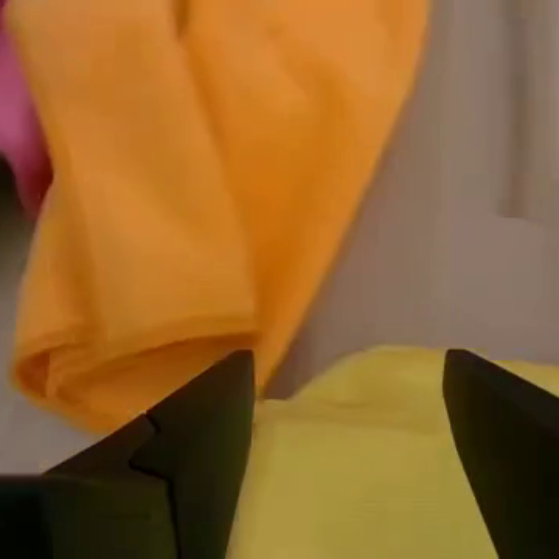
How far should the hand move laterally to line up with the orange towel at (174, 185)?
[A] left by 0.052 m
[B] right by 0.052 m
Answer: [A]
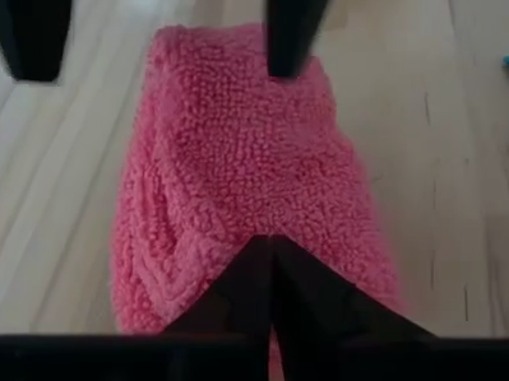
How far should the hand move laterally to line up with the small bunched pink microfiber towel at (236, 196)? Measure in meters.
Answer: Left by 0.011 m
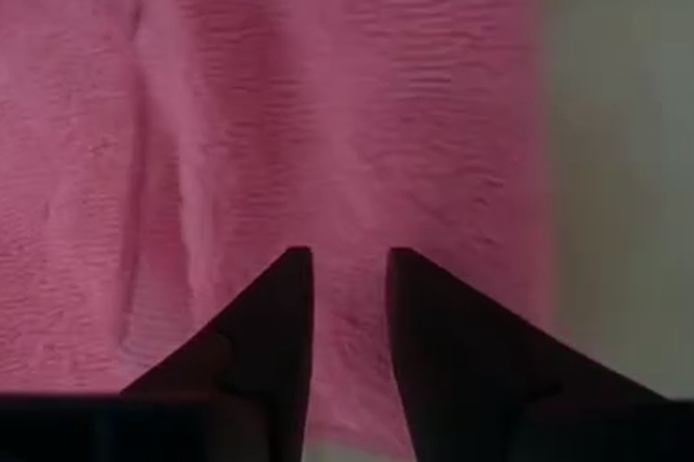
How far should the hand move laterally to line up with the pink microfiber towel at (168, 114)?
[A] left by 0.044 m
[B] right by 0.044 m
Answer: [A]
